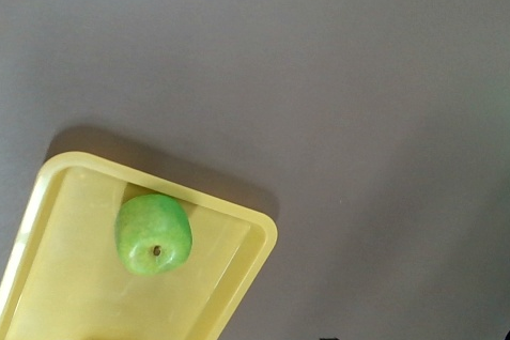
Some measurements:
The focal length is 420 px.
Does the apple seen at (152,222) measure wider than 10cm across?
No

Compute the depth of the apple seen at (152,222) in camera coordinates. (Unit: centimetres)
Roughly 39.2cm.

